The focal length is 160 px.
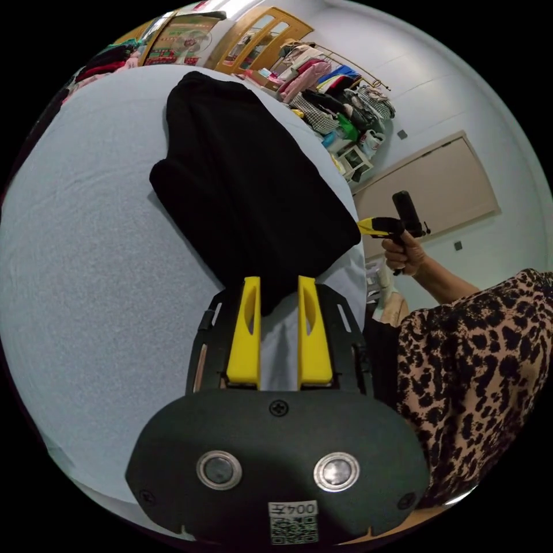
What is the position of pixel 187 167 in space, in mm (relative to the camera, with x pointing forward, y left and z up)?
(156, 114, 144)

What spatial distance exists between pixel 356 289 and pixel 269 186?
299 mm

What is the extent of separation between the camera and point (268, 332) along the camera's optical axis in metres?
0.205

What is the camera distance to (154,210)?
5.89 inches

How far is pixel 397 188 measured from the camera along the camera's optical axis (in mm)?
1469

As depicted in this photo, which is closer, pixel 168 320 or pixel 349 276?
pixel 168 320

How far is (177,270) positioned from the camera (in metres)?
0.159

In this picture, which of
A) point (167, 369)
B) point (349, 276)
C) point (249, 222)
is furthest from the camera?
point (349, 276)

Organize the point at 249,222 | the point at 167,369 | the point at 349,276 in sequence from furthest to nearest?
the point at 349,276
the point at 249,222
the point at 167,369

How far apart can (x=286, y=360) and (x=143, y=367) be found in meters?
0.175

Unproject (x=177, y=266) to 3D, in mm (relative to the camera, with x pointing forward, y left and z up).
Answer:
(159, 111, 17)

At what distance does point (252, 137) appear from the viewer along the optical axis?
0.224 metres

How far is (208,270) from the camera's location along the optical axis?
0.594 feet

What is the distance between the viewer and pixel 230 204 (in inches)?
7.12

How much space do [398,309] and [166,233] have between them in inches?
72.85

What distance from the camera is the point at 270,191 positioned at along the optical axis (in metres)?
0.227

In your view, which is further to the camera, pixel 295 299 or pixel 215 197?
pixel 295 299

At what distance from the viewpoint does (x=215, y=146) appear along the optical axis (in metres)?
0.175

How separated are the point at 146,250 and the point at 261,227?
0.136m

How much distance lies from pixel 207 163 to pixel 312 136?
60.5 cm

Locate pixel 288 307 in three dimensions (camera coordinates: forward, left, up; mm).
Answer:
(233, -16, -37)

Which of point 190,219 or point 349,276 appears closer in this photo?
point 190,219

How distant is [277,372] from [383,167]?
7.742 feet
